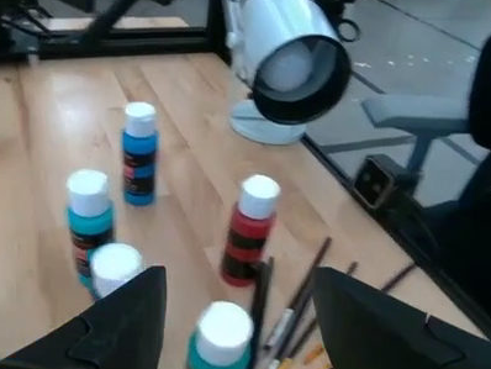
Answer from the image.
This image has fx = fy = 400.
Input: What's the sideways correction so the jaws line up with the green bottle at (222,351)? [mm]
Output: 3 millimetres to the left
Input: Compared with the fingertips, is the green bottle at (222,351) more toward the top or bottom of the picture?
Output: bottom
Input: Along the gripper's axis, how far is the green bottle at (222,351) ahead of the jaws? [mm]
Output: around 61 millimetres
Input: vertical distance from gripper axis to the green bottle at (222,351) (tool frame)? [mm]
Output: 69 millimetres down
